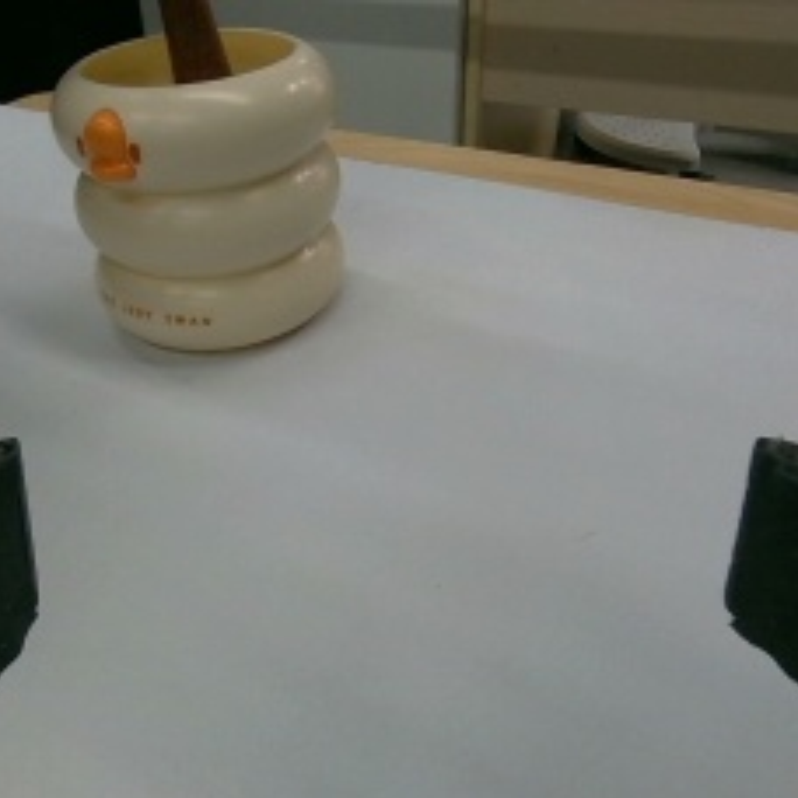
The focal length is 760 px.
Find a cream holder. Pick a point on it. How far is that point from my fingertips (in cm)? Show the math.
Where the fingertips would meet: pixel (373, 464), depth ≈ 11.2 cm
Cream holder: pixel (208, 183), depth ≈ 25.3 cm
Forward = object depth - fingertip depth = 25.3 - 11.2 = 14.1 cm
Right of the fingertips ≈ -4.4 cm
Down from the fingertips ≈ -8.5 cm
Distance = √(forward² + right² + down²) = √(14.1² + (-4.4)² + (-8.5)²) = 17.0 cm
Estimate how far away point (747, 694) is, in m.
0.174
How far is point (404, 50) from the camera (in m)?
1.444
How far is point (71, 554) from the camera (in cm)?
22.3
